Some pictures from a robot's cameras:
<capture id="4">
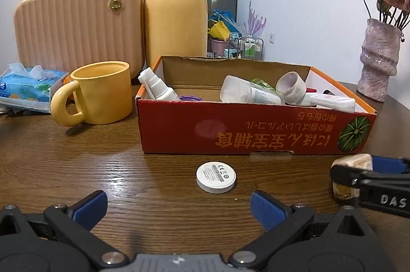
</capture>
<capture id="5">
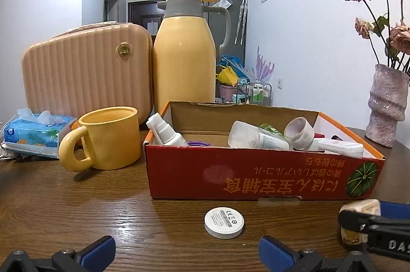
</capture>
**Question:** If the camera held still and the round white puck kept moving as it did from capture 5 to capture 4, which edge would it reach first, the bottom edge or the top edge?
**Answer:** The top edge.

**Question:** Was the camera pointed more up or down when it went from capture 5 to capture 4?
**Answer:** Down.

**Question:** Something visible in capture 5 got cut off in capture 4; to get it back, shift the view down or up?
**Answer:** Up.

